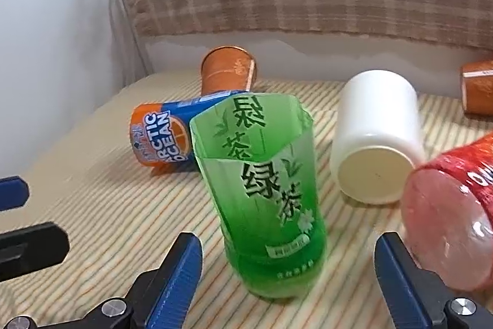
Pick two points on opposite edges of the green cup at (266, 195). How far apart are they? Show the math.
Actual size ≈ 5.1 cm
Opposite edges: (213, 202), (317, 189)
Size in the image = √((317 − 213)² + (202 − 189)²) = 105 px
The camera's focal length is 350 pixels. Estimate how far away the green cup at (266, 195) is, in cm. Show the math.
Distance = focal length × actual size ÷ size in the image = 350 × 5.1 ÷ 105 = 17.0 cm
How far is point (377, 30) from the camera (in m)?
0.376
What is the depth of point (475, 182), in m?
0.153
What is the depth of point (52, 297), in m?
0.218
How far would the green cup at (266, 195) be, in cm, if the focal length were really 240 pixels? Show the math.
Distance = focal length × actual size ÷ size in the image = 240 × 5.1 ÷ 105 = 11.7 cm
